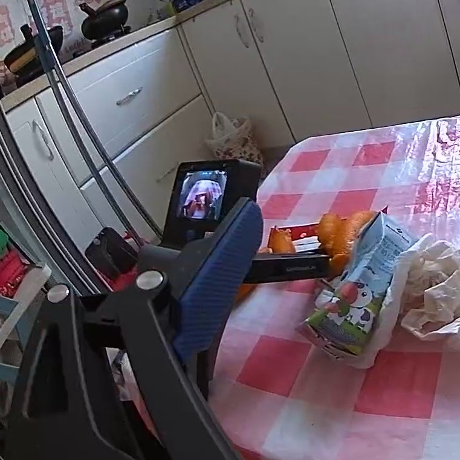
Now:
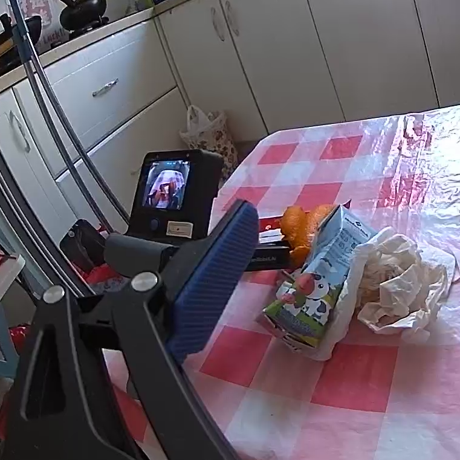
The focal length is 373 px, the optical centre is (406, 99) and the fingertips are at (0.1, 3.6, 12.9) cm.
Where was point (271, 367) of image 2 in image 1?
[311, 375]
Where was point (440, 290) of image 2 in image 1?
out of view
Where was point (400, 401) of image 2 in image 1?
[445, 406]
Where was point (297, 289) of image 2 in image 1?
[341, 298]
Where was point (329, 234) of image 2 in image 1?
[370, 242]
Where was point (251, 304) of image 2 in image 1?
[289, 313]
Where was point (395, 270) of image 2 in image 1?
[439, 276]
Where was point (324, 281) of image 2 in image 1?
[368, 289]
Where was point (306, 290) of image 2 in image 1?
[350, 298]
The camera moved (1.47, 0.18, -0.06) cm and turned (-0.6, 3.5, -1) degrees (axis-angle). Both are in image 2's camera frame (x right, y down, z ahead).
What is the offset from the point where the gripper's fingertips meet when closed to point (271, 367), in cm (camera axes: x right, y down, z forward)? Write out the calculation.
Same point in image 1: (311, 375)
Lens distortion: too large to triangulate
Depth ≈ 21.8 cm
Right of the camera ≈ -10.4 cm
Down from the camera ≈ 20.7 cm
Offset = (right, down, depth) - fingertips = (-10.4, 20.7, 21.8) - (0.1, 3.6, 12.9) = (-10.5, 17.1, 8.9) cm
Between the fingers? no
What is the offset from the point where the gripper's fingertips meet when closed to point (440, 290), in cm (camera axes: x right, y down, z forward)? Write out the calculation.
Same point in image 1: out of view, so can't triangulate
Depth ≈ 25.1 cm
Right of the camera ≈ 2.5 cm
Down from the camera ≈ 14.3 cm
Offset = (right, down, depth) - fingertips = (2.5, 14.3, 25.1) - (0.1, 3.6, 12.9) = (2.4, 10.7, 12.2) cm
Between the fingers? no
